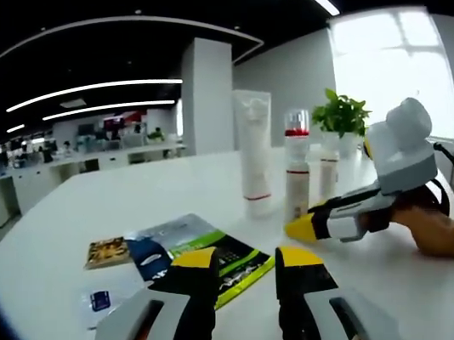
Query: Tell me how far it is between the potted plant @ (340, 119) and the white tube @ (252, 104). Give it in centimeters. Digits only.
Result: 79.5
Query: What depth would a depth sensor at the camera report for the potted plant @ (340, 119) in centimeters? Digits only.
Result: 83.3
Query: What length does the white tube @ (252, 104) have in centimeters? Digits only.
Result: 18.1
Query: Estimate how far from the lens the white tube @ (252, 104) is. Give it in centimeters. Digits only.
Result: 24.0
